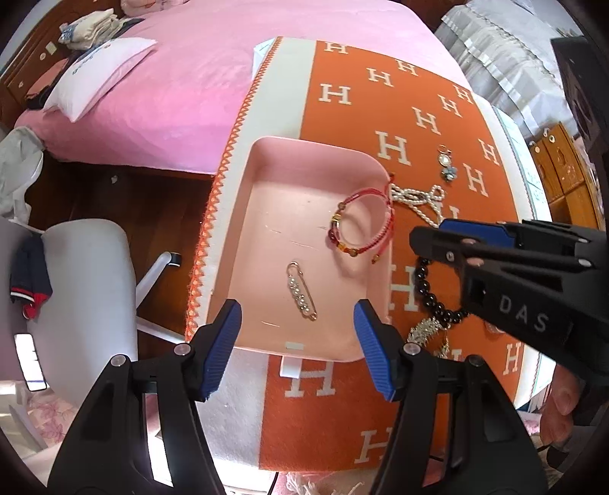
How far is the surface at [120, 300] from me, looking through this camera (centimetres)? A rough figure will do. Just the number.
37
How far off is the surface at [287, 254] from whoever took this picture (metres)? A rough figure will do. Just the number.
0.22
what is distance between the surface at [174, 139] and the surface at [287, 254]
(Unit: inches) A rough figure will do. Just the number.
21
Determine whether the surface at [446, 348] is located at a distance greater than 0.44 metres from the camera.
No
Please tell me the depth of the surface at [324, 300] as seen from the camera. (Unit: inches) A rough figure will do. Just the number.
8
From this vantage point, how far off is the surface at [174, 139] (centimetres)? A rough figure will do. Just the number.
54
